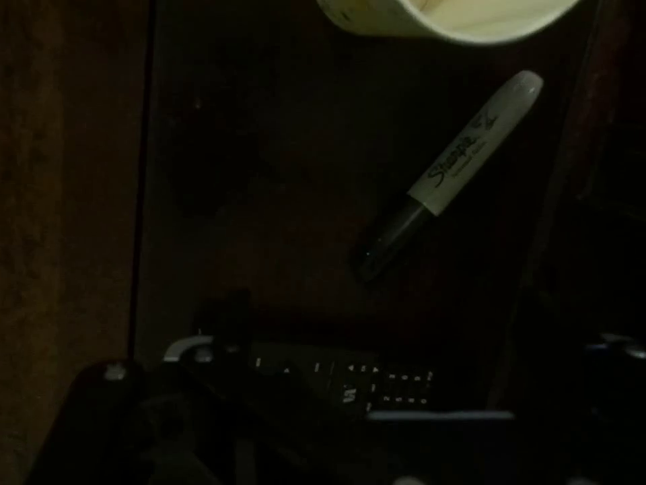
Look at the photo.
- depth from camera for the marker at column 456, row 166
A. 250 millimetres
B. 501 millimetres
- A
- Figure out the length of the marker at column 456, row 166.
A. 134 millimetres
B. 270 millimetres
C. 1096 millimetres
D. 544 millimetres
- A
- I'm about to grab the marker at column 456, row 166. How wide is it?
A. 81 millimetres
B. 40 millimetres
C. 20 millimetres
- C
